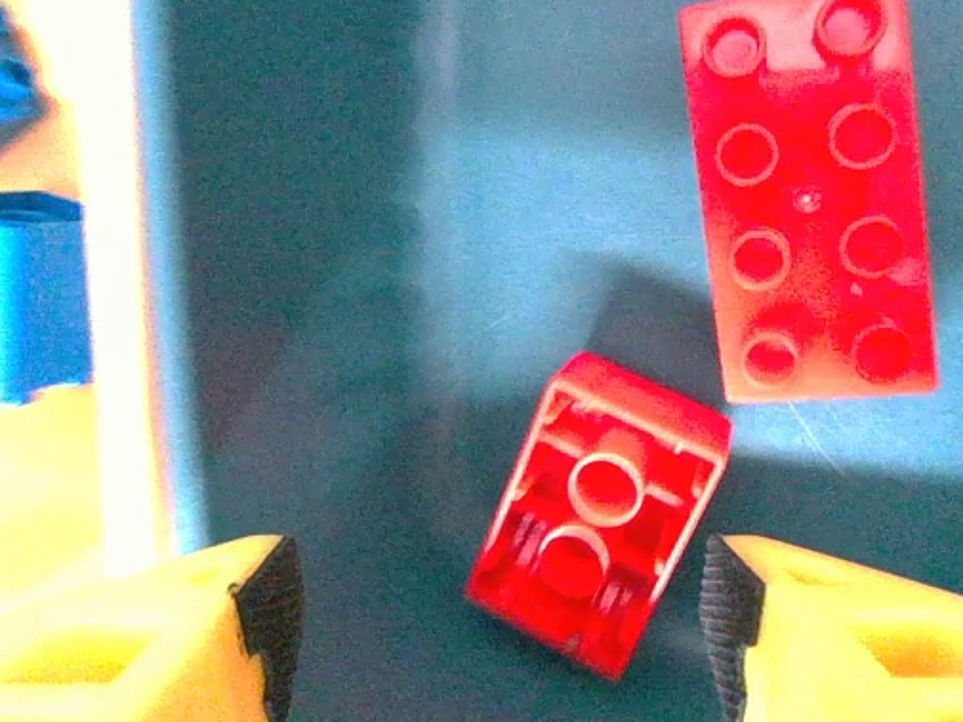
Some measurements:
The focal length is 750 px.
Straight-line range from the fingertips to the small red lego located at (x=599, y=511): 4.1 cm.
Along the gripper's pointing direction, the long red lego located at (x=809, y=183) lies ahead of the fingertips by 4.0 cm.
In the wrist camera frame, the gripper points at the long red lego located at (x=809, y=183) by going up.
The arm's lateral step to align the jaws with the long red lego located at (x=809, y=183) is 4.6 cm to the right.
